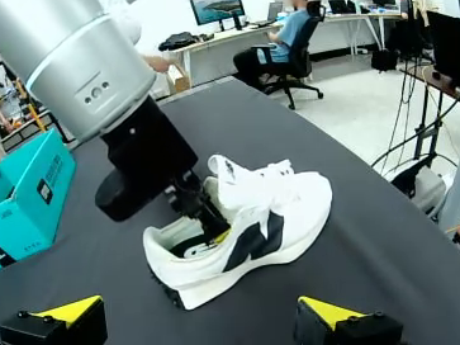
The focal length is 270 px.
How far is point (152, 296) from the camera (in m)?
0.381
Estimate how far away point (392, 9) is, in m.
2.443
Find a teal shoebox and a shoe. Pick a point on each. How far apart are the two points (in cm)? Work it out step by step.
Teal shoebox: pixel (10, 218), depth ≈ 47.6 cm
Shoe: pixel (275, 207), depth ≈ 34.1 cm
Difference in the image plane ≈ 51.4 cm
Depth difference = 47.6 − 34.1 = 13.5 cm
Distance = √(difference in the image plane² + depth difference²) = √(51.4² + 13.5²) = 53.1 cm
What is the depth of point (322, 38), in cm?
311.7
